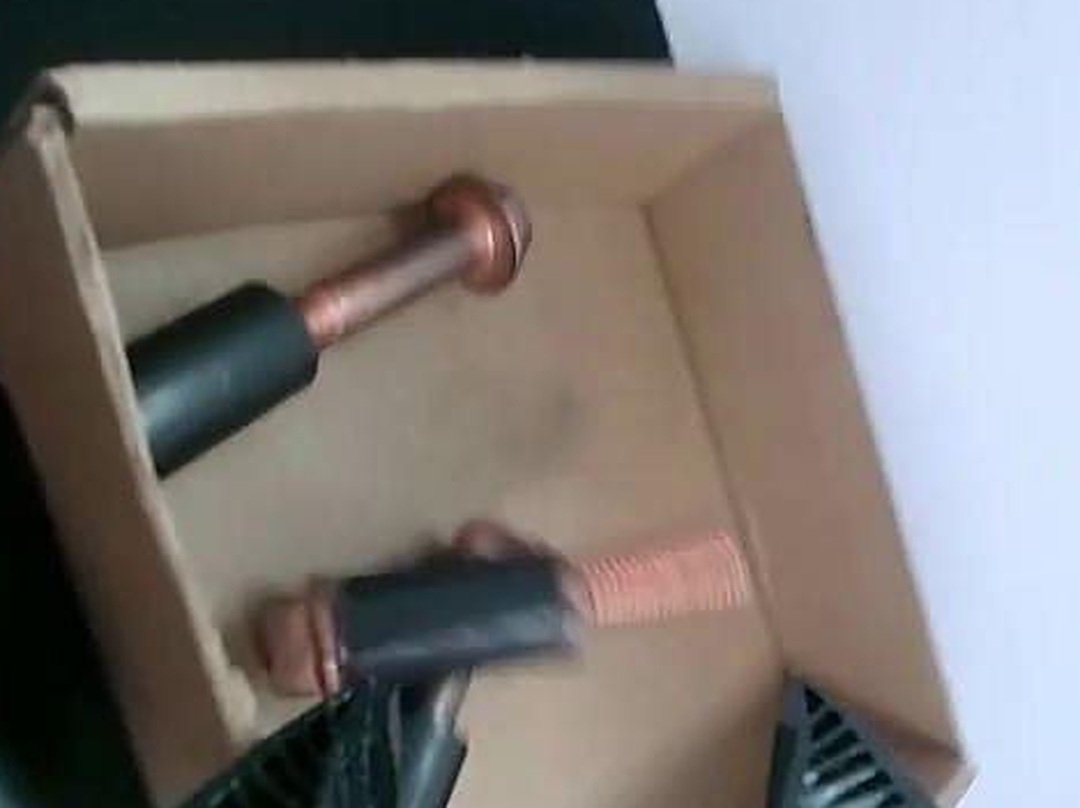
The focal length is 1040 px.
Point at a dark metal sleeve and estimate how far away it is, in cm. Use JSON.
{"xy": [215, 369], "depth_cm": 13.3}
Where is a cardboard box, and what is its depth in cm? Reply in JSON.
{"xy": [659, 385], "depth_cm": 21.6}
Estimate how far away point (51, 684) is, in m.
0.13
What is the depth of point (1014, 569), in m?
0.26
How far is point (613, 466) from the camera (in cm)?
20.5
